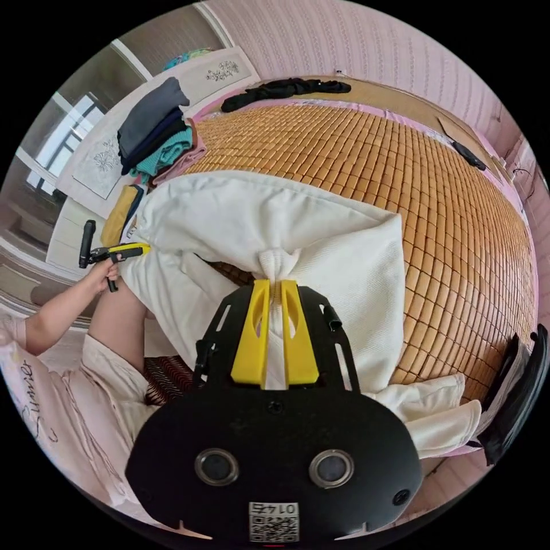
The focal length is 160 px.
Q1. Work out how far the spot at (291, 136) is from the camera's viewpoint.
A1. The camera is separated from the spot at (291, 136) by 0.383 m.

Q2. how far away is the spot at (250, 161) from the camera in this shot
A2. From the viewpoint of this photo, the spot at (250, 161) is 0.387 m away.

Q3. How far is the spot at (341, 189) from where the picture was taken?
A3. The distance from the camera to the spot at (341, 189) is 0.296 m.

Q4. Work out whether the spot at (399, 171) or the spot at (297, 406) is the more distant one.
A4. Of the spot at (399, 171) and the spot at (297, 406), the more remote from the camera is the spot at (399, 171).

